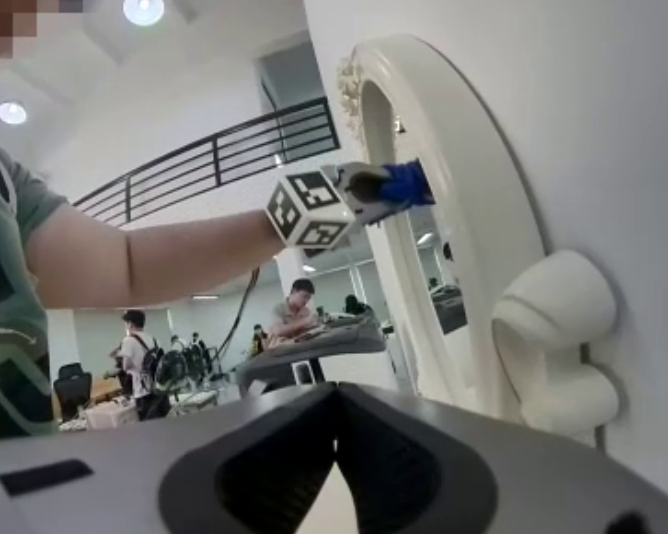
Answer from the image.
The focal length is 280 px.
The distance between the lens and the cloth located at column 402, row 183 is 0.37m.
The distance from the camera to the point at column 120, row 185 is 3.44m.
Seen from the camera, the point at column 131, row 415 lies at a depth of 2.17m.
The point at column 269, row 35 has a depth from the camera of 3.13m.
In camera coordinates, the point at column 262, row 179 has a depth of 3.04m.
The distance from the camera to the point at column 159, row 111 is 3.34m.
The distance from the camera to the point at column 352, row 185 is 0.36m.
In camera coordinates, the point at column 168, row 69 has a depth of 3.26m.
